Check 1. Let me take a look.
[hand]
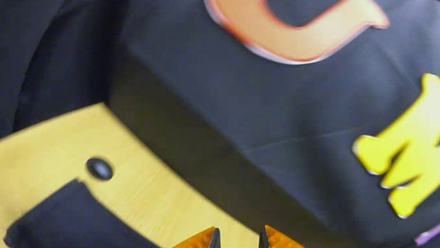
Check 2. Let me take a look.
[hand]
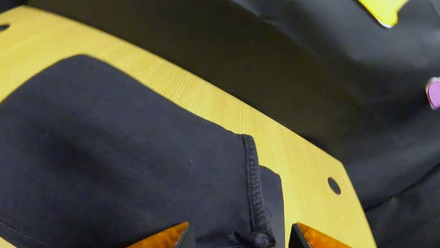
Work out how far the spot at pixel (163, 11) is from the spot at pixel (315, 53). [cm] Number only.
25.2
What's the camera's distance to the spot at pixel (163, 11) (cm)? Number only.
26.6
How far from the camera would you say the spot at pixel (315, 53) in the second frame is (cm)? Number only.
30.0
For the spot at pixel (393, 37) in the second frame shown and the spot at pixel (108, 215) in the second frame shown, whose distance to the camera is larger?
spot at pixel (393, 37) in the second frame shown
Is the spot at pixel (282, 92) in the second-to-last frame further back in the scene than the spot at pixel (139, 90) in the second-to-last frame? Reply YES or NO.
NO
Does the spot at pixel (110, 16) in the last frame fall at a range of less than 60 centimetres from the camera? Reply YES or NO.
YES
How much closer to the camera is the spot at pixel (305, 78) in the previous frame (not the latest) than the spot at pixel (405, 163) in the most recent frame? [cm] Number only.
13.2
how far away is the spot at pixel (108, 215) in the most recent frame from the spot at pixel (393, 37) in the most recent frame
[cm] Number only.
47.9
